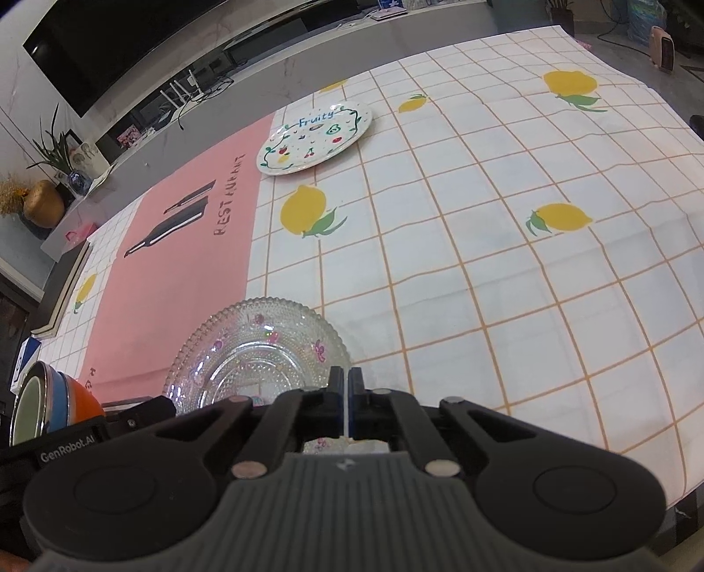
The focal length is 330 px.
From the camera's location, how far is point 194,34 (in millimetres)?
1083

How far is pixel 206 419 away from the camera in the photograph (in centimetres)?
7.7

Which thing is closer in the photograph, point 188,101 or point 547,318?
point 547,318

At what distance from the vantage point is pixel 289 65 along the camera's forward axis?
3.728 feet

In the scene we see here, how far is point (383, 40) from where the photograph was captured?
107.2cm

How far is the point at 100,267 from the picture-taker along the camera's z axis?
45.0 centimetres

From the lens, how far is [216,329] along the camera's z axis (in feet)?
0.663

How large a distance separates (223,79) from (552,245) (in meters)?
1.658

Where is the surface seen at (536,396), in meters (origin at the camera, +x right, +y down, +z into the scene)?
(0.099, 0.053, 0.147)

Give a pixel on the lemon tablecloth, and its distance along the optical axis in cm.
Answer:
(485, 247), 20.5 cm

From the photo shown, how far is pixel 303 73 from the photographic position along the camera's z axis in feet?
3.852

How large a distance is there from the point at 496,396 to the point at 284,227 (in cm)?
22.3

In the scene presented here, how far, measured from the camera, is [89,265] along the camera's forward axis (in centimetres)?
49.0

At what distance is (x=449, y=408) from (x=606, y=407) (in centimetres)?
12.0

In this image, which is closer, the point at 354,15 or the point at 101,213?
the point at 354,15

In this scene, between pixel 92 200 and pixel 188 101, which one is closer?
pixel 188 101

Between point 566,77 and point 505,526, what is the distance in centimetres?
45.9

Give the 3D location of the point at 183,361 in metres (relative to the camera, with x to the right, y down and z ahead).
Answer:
(-0.108, 0.043, 0.196)

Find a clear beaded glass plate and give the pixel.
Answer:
[260,348]
